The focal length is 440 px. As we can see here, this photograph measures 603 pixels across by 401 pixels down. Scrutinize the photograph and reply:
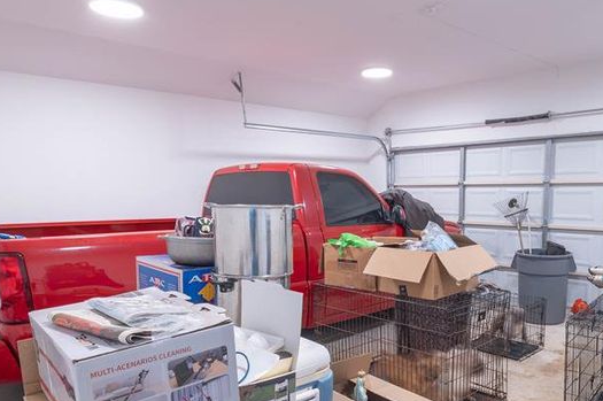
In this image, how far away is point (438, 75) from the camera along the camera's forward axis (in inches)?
200

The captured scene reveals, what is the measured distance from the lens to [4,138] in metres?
4.11

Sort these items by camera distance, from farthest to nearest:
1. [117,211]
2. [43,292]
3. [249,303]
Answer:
1. [117,211]
2. [43,292]
3. [249,303]

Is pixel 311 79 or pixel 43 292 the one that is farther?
pixel 311 79

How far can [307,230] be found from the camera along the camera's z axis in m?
3.31

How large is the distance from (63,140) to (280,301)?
358 centimetres

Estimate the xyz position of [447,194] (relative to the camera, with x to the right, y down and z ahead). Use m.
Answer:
(2.01, -0.06, 5.77)

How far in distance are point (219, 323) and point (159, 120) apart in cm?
415

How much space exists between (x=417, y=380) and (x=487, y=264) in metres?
0.82

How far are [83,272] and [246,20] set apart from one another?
2.16m

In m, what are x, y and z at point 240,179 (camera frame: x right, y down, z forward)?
(-0.48, -0.15, 3.88)

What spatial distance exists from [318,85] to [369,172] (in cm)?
175

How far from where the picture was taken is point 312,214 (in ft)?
11.1

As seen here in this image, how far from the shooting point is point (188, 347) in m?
1.05

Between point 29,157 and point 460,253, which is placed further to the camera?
point 29,157

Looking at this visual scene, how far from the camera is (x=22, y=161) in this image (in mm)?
4164

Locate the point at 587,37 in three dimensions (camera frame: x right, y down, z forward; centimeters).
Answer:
(251, -141, 369)

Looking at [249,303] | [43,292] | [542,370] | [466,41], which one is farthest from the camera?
[466,41]

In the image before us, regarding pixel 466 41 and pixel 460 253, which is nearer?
pixel 460 253

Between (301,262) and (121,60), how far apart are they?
8.37 feet

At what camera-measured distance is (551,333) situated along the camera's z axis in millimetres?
3972

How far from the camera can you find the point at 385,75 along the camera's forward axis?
16.6ft

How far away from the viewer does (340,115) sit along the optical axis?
257 inches
